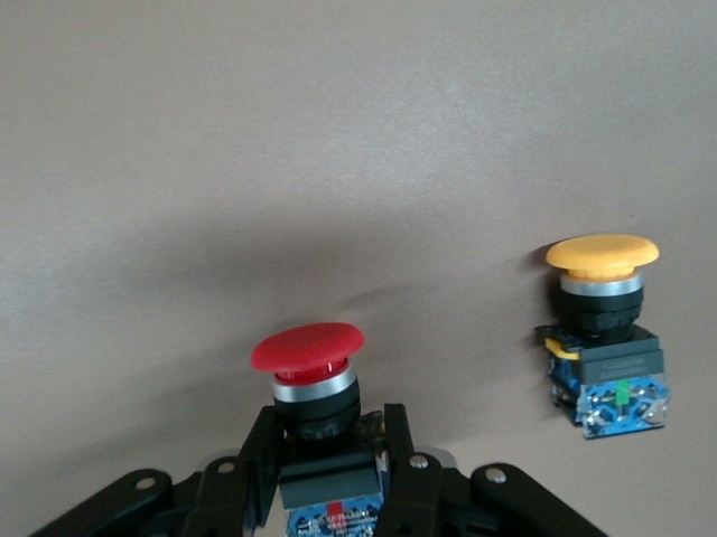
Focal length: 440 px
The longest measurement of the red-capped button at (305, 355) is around 3.8 cm.
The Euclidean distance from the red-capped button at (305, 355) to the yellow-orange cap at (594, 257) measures 11.3 cm.
